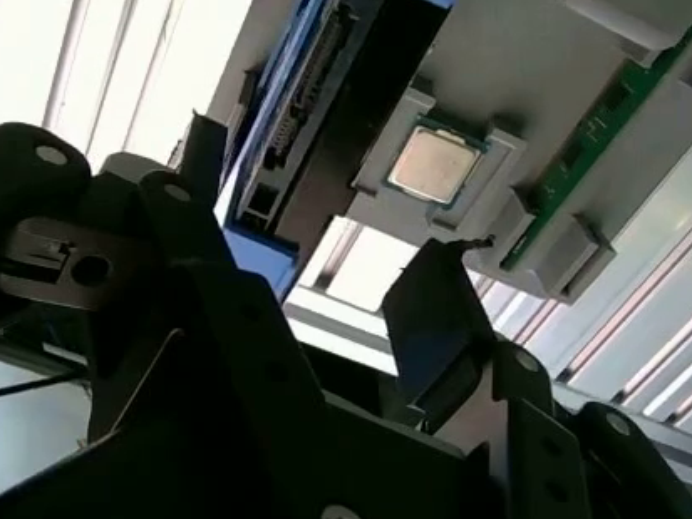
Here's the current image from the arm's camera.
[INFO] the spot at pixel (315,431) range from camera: 7 centimetres
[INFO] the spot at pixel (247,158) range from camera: 18 centimetres
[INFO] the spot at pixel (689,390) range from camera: 42 centimetres
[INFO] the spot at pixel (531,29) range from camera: 29 centimetres
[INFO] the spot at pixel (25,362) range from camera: 124 centimetres
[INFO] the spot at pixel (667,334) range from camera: 39 centimetres
